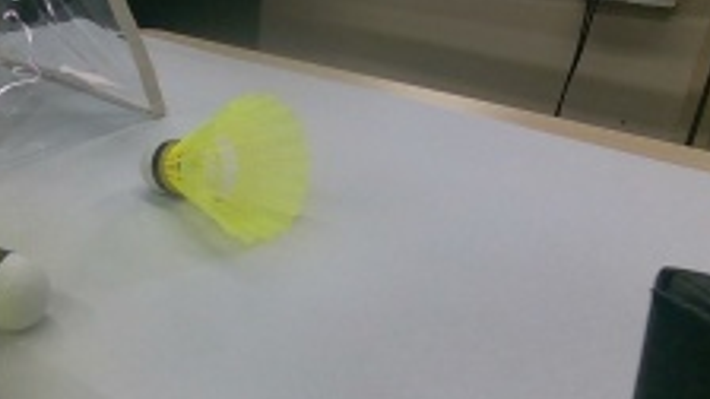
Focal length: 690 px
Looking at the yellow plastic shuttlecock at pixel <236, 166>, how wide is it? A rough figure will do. 6 cm
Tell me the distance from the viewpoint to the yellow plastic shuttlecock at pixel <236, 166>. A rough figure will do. 33 cm
